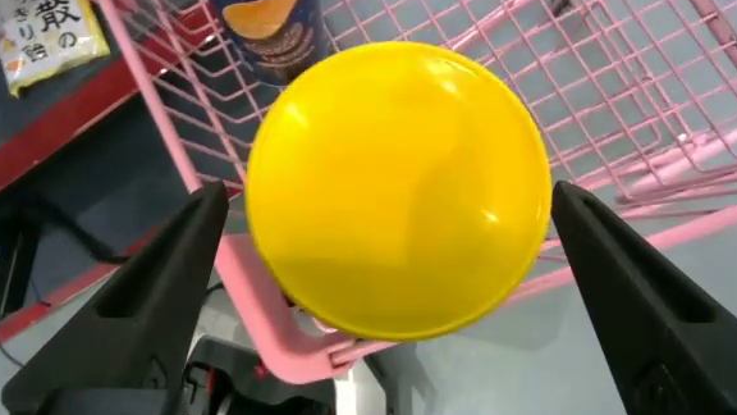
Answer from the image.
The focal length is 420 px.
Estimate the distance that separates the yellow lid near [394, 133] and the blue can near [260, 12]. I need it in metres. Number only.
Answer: 0.175
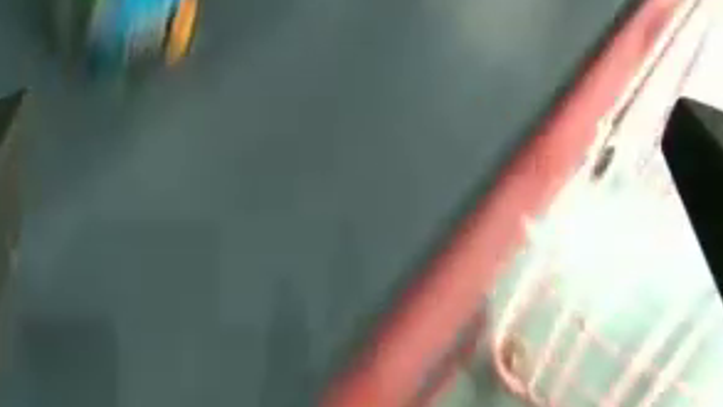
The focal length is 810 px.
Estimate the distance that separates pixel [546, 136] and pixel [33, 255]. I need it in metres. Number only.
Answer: 0.245
